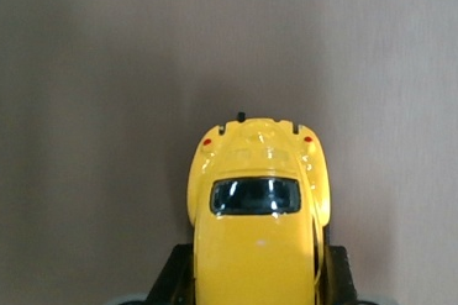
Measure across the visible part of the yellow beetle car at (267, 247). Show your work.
Real size ~ 3.8 cm
Edge pixels: (194, 247), (322, 247)
Size in pixels = 322 - 194 = 128 px
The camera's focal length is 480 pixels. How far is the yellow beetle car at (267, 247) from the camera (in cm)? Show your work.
Depth = focal length * real size / size in pixels = 480 * 3.8 / 128 = 14.2 cm
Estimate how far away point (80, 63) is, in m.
0.17
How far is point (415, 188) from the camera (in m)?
0.17
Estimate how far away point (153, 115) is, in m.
0.17
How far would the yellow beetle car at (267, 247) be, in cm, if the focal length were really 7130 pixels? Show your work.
Depth = focal length * real size / size in pixels = 7130 * 3.8 / 128 = 211.7 cm
